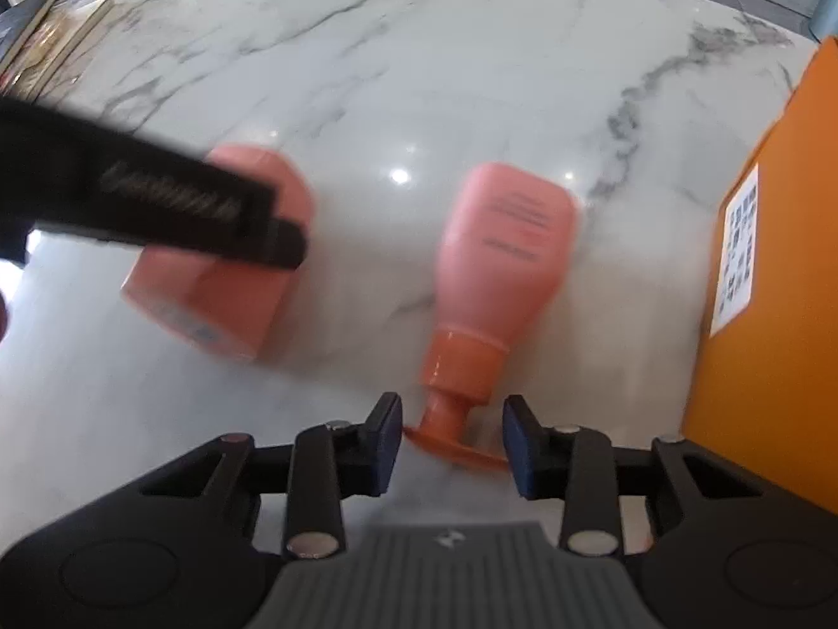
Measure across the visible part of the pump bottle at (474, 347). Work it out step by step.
Real span ≈ 9.1 cm
Endpoints: (440, 458), (530, 173)
Span in the image = √((530 - 440)² + (458 - 173)²) = 299 px
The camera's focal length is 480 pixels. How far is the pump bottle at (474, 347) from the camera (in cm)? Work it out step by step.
Distance = focal length · real span / span in the image = 480 · 9.1 / 299 = 14.6 cm
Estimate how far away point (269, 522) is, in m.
0.148
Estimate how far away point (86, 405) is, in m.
0.173
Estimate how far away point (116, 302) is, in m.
0.197
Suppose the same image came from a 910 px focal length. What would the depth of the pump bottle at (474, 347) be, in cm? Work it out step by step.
Distance = focal length · real span / span in the image = 910 · 9.1 / 299 = 27.7 cm
